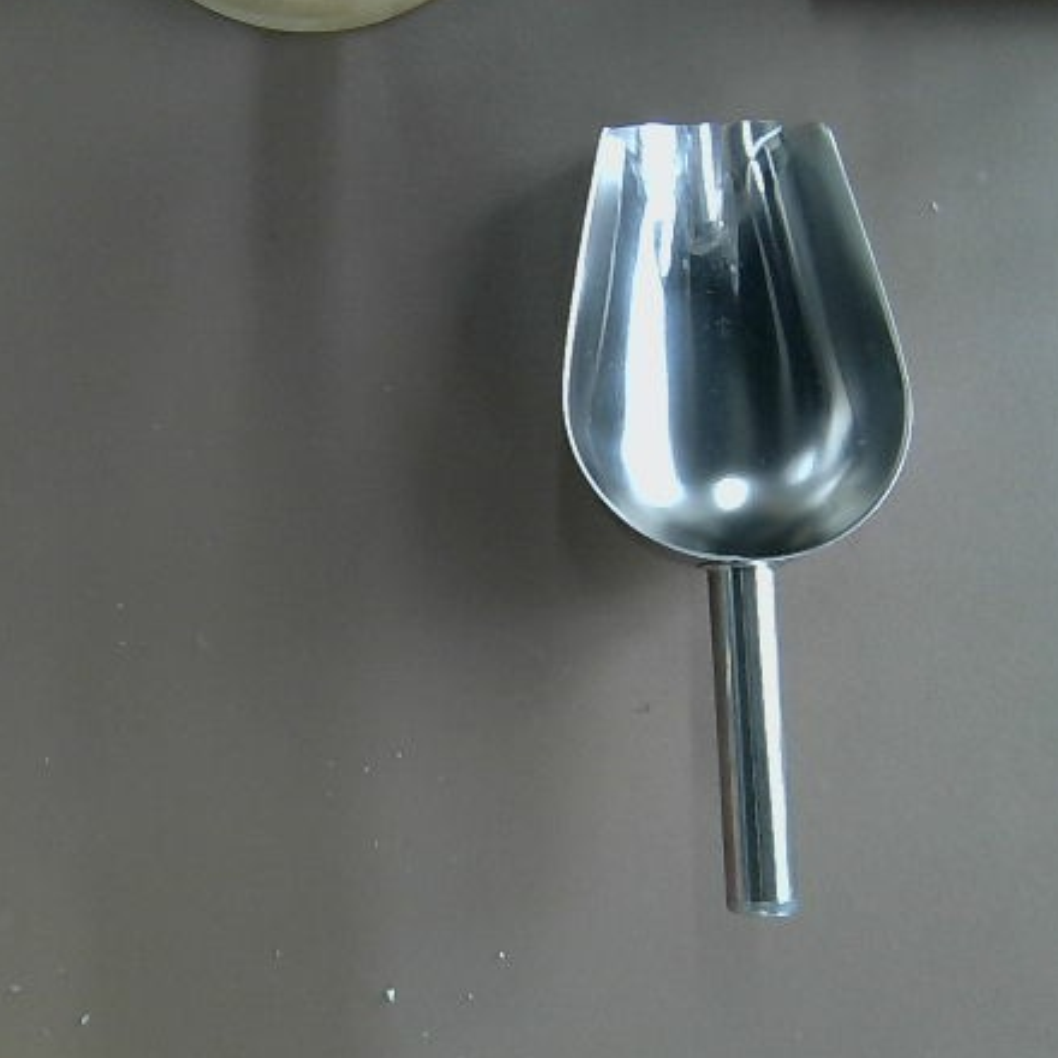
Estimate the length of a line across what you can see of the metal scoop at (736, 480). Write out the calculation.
True span ≈ 23.1 cm
Opposite edges: (736, 123), (736, 910)
Span in the image = 910 − 123 = 787 px
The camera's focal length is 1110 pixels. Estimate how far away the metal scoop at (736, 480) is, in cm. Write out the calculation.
Distance = focal length × true span / span in the image = 1110 × 23.1 / 787 = 32.6 cm
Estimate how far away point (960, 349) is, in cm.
35.1
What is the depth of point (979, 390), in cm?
35.1
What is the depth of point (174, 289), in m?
0.358
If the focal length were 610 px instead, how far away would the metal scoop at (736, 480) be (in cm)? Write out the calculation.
Distance = focal length × true span / span in the image = 610 × 23.1 / 787 = 17.9 cm
